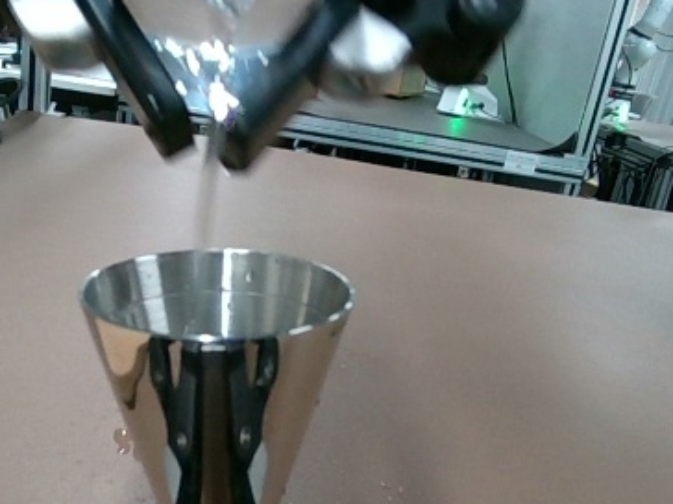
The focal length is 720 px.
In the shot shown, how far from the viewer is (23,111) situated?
1159mm

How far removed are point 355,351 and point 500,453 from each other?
12.9cm

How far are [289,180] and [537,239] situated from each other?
0.343 m

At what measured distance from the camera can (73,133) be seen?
3.509 feet

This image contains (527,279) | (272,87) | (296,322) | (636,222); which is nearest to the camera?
(296,322)

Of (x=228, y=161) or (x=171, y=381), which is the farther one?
(x=228, y=161)

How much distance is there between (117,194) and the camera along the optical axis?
2.559ft

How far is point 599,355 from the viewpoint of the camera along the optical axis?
0.571 meters

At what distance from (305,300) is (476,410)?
0.319 metres

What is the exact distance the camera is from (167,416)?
11.4 cm

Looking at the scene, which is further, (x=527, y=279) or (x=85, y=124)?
(x=85, y=124)

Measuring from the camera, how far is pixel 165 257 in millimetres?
150

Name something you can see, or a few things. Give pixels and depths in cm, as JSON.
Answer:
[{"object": "thin stream", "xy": [208, 205], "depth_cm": 71.5}, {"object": "cup", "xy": [217, 364], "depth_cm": 11.1}]

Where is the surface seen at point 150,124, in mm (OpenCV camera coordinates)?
(-48, -33, 182)

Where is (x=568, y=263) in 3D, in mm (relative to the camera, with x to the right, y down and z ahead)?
(258, 13, 831)

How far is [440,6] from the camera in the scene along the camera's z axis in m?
0.195

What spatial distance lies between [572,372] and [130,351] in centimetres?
46.7

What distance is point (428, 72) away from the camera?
209 millimetres
